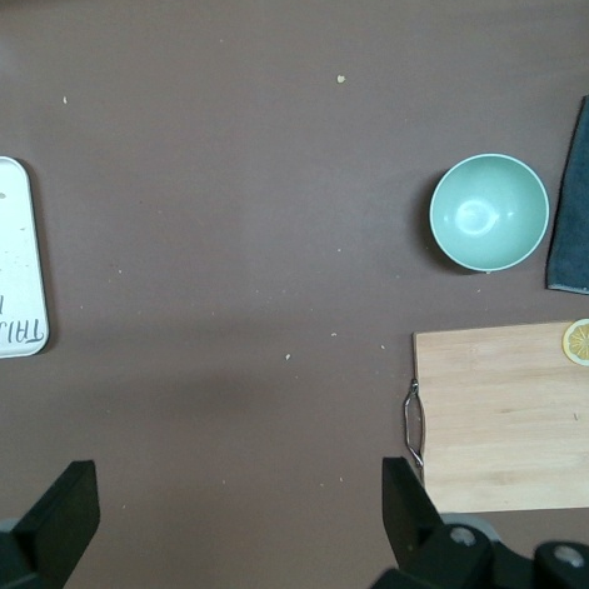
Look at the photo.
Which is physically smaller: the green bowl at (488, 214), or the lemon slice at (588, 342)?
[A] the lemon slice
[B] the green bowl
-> [A]
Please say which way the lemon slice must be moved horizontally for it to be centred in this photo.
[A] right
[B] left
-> [B]
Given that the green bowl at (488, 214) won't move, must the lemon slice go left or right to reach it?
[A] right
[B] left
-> [B]
